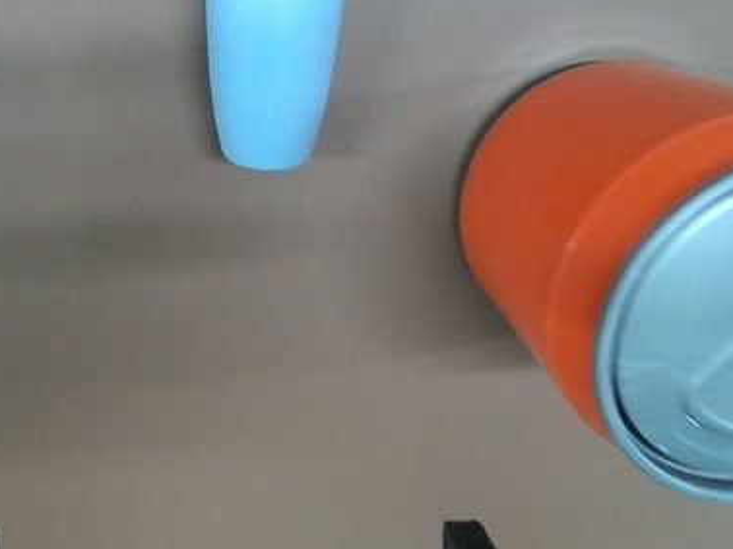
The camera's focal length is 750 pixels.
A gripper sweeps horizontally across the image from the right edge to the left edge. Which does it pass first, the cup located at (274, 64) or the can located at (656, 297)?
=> the can
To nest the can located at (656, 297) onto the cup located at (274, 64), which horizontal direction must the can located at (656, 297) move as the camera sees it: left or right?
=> left
